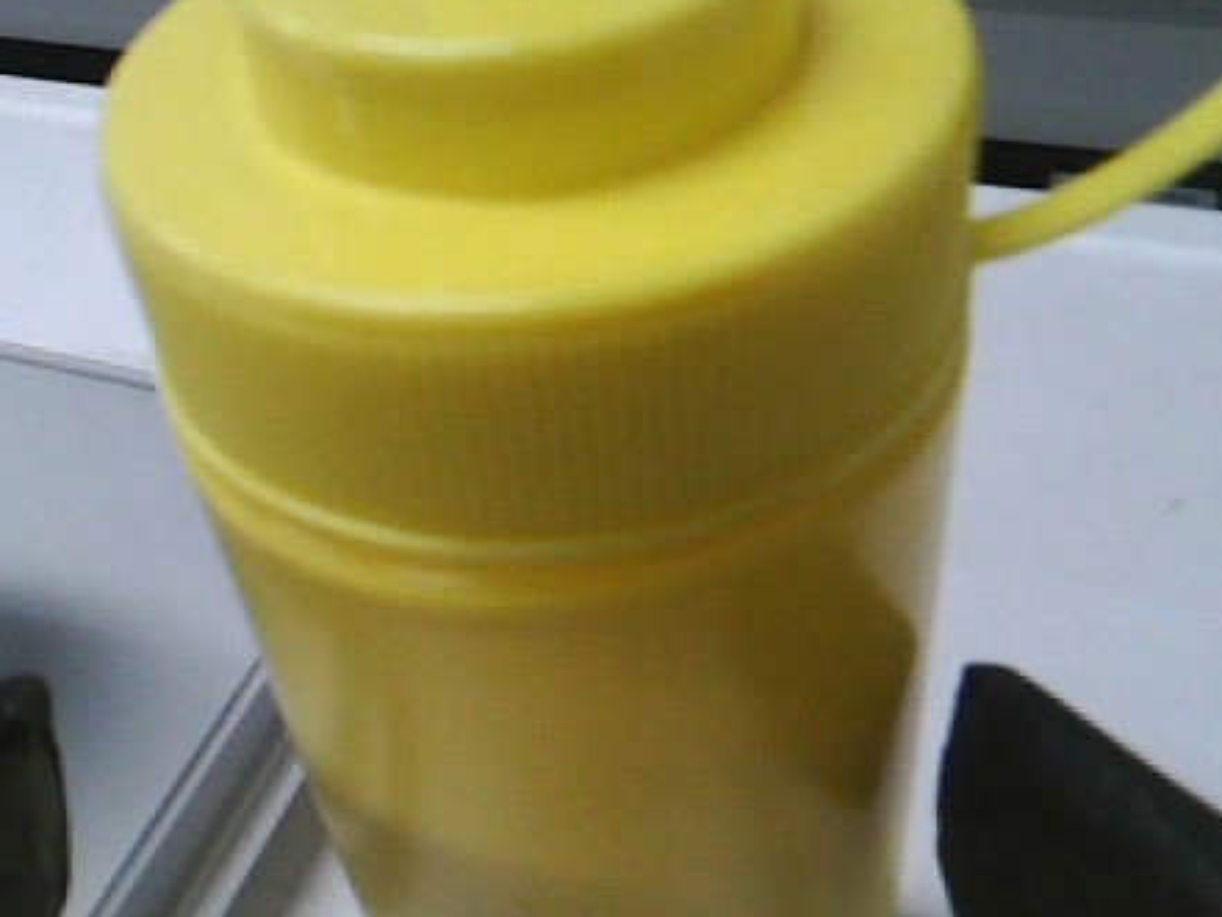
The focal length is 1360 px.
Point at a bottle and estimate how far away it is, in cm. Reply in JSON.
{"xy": [544, 162], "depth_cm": 7.7}
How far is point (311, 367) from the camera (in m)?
0.08
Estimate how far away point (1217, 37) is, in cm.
31.5
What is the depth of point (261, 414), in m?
0.09
